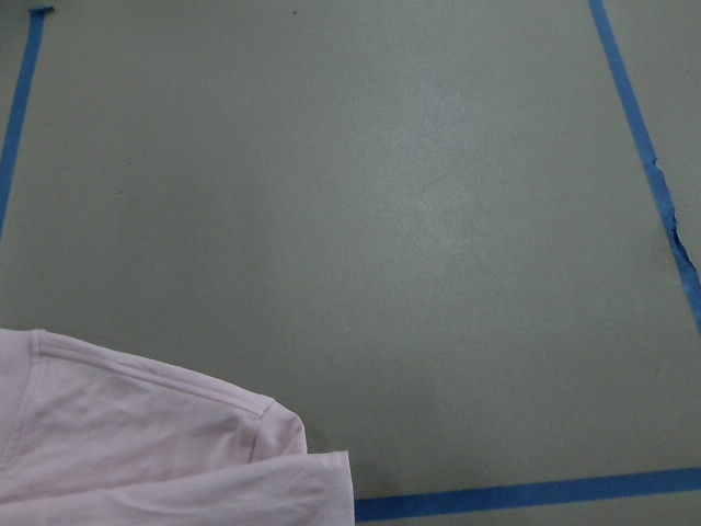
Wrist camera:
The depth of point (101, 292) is 0.29 metres.
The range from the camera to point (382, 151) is 0.32 metres.
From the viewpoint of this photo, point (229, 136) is 0.32 metres away.
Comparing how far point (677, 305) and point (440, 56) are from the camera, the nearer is point (677, 305).
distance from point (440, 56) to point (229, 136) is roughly 0.15 metres
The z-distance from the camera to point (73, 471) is 0.25 metres.
